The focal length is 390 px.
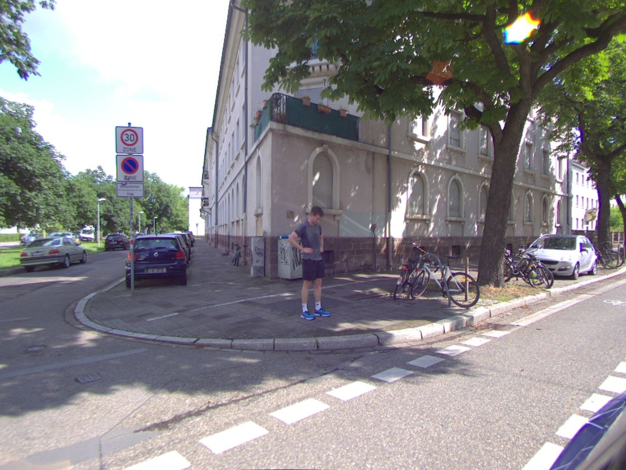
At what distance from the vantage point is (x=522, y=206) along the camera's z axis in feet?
75.4

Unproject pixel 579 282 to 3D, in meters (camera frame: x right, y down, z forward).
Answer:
(8.26, 1.40, 12.68)

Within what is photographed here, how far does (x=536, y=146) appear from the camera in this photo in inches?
965

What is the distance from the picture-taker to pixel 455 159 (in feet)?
57.4

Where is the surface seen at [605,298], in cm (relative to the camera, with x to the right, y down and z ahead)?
(685, 143, 963)

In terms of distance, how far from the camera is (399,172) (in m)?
14.5

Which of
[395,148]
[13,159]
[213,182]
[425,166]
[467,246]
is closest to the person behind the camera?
[395,148]

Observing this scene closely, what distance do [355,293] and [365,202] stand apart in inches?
196

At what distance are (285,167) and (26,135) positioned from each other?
19889 mm

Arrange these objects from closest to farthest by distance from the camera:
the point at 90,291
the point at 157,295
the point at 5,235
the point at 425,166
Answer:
the point at 157,295 → the point at 90,291 → the point at 425,166 → the point at 5,235

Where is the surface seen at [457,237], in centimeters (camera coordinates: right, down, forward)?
(629, 11, 1749)

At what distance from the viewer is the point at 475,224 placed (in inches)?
742

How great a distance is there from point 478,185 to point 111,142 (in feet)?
53.5

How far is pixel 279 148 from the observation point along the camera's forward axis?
10.5m

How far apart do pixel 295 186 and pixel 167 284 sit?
4.59 meters

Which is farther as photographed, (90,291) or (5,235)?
(5,235)

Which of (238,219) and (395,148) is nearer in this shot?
(395,148)

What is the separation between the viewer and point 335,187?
12160mm

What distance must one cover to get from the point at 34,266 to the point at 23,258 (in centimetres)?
251

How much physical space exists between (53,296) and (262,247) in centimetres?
529

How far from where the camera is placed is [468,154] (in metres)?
18.3

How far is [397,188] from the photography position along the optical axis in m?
14.4

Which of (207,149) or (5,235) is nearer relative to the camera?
(207,149)
